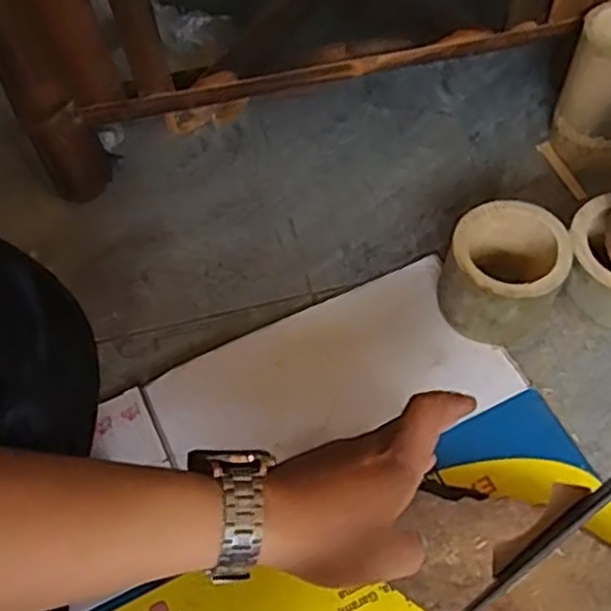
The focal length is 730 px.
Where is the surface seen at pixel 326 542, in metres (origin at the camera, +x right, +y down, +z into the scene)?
(0.011, 0.124, 0.382)

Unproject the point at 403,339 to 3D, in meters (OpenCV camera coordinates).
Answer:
(0.080, 0.028, 0.606)

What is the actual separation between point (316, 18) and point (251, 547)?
0.425 meters

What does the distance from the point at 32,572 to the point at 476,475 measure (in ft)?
1.093

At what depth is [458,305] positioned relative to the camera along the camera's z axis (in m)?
0.581

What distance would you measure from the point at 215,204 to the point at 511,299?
0.978 feet

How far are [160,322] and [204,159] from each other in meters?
0.185

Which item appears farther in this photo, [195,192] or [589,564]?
[195,192]

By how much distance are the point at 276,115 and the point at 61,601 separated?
1.740 ft

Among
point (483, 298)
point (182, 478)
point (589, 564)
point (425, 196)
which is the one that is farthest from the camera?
point (425, 196)

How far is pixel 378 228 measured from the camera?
0.665 meters

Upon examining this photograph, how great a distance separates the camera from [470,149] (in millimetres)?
721

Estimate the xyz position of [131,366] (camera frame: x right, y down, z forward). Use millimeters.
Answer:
(-146, 51, 611)

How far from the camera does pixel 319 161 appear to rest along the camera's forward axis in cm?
72.5

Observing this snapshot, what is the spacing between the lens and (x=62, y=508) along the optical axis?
1.085ft

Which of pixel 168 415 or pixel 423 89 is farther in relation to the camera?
pixel 423 89

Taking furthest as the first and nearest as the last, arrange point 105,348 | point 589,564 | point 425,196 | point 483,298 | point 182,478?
point 425,196 → point 105,348 → point 483,298 → point 589,564 → point 182,478

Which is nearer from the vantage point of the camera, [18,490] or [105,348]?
[18,490]

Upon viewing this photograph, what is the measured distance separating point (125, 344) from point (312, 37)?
30.2 cm

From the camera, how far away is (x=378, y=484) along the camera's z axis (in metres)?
0.397

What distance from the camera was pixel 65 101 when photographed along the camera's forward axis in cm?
59.9

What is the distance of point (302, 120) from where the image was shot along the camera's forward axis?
743 mm

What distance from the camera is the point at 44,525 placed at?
1.066ft
